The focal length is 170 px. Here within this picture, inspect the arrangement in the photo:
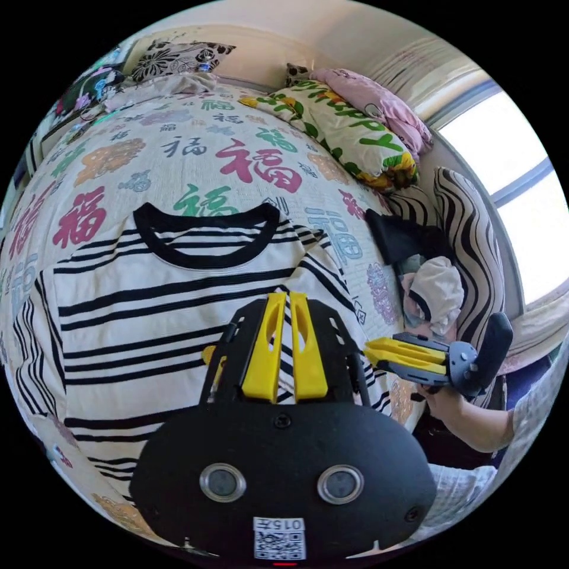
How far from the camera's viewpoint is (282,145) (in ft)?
1.303

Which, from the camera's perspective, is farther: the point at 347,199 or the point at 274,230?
the point at 347,199

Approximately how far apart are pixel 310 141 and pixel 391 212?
1.567ft

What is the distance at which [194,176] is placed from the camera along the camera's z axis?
228 millimetres

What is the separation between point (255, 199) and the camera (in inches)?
10.62

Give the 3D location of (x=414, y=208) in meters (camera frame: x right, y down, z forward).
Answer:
(0.581, -0.370, 0.560)

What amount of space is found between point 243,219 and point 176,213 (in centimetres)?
10.4

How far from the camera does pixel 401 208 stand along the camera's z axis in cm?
59.7

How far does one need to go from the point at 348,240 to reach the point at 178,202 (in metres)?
0.348

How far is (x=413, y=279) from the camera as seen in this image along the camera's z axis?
39.0cm

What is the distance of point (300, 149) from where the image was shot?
44.2 centimetres

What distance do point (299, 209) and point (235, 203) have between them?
0.433 feet

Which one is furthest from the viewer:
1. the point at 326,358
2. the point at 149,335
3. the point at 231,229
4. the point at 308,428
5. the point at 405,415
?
the point at 405,415

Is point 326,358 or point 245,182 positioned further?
point 245,182

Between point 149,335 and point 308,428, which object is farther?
point 149,335

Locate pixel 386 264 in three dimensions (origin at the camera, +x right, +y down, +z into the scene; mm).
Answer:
(284, -74, 414)

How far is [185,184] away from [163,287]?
0.615 ft

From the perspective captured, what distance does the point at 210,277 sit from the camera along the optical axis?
189mm

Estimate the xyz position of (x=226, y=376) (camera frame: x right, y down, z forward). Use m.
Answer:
(-0.026, 0.038, 0.064)

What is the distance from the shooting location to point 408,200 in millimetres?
577

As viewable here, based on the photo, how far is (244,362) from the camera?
0.071 meters

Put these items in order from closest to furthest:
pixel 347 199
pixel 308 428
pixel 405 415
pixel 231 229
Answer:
pixel 308 428, pixel 231 229, pixel 405 415, pixel 347 199

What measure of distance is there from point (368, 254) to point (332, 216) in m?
0.133
